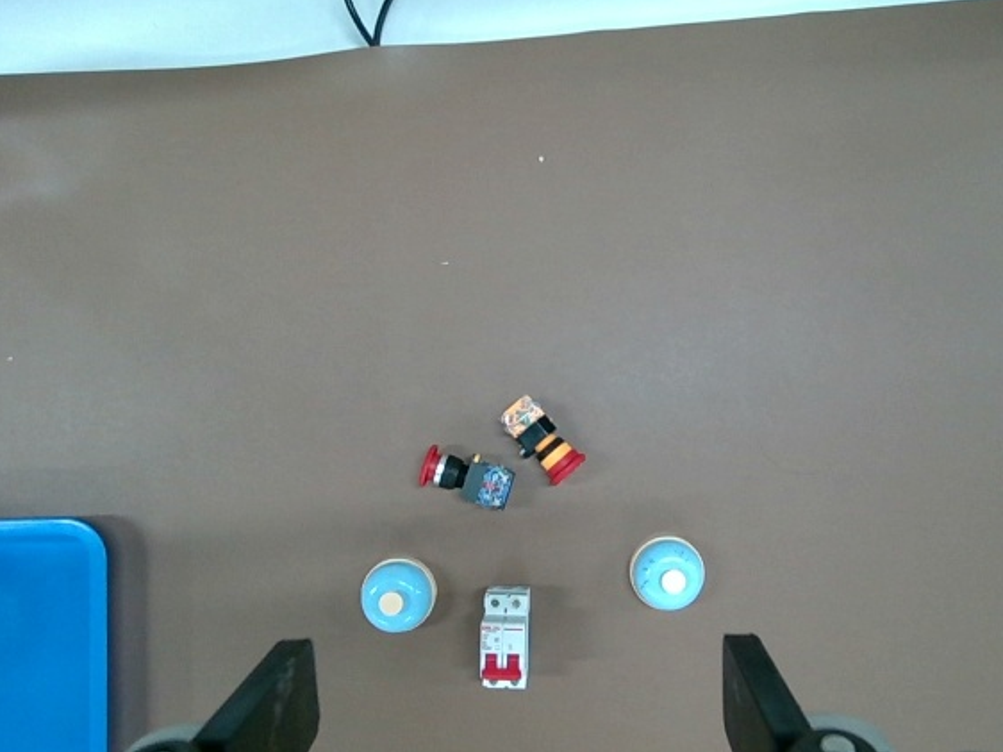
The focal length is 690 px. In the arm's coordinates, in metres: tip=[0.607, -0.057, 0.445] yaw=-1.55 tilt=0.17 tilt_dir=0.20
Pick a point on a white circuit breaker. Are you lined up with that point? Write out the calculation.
White circuit breaker: pixel (507, 601)
Where the gripper would land: (564, 492)
Error right in the picture ≈ -0.046 m
Error up in the picture ≈ -0.085 m
Picture right, in the arm's axes = (cos(yaw), sin(yaw)) = (cos(-1.55), sin(-1.55)) = (0.021, -1.000)
Picture up, in the arm's axes = (-sin(yaw), cos(yaw)) = (1.000, 0.021)
Move = error right · picture right + error up · picture up = -0.046 · (0.021, -1.000) + (-0.085) · (1.000, 0.021) = (-0.086, 0.044) m
Target = tip + move = (0.607, -0.057) + (-0.086, 0.044) = (0.521, -0.013) m
Length of the move = √((-0.086)² + 0.044²) = 0.097 m
Lined up (within 0.02 m)? 0.097 ≥ 0.02, so no
